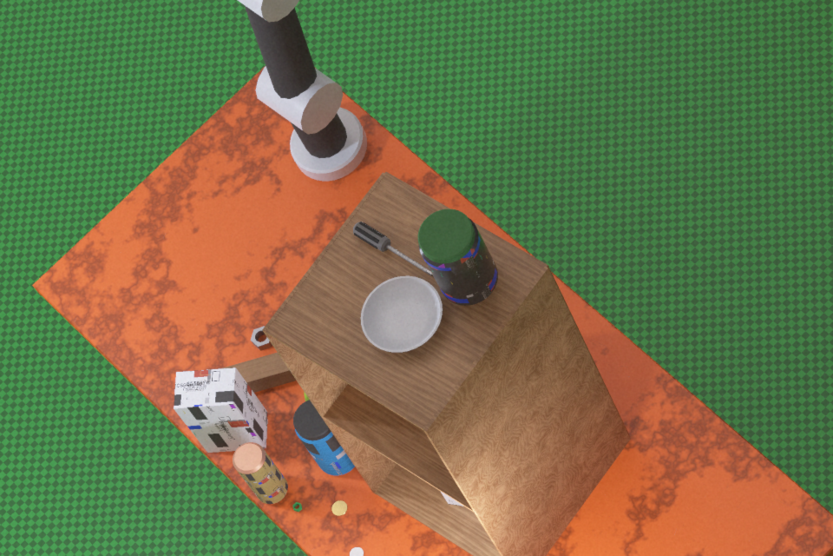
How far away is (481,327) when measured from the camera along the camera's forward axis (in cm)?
448.4

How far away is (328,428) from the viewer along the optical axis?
499.2cm

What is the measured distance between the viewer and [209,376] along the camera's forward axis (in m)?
5.05

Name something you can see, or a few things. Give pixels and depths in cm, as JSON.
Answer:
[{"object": "jar", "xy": [457, 257], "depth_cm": 438.1}, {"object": "bowl", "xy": [401, 314], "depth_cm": 451.9}]

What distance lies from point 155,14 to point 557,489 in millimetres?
1999

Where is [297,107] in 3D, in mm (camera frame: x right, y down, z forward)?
(-189, -271, 5168)

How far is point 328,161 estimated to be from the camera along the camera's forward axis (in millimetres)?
5340

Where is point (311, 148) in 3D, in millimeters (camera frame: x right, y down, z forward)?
(-171, -211, 5323)

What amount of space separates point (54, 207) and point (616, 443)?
178.7cm

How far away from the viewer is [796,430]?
5.81m

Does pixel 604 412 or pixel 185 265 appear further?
pixel 185 265

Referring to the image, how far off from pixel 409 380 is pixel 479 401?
4.45 inches

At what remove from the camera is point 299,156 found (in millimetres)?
5357

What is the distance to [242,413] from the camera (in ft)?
16.62

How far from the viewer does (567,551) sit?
497.3 cm

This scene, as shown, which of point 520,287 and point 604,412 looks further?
point 604,412

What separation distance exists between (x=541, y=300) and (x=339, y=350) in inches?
11.36

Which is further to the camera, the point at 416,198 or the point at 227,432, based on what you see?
the point at 227,432
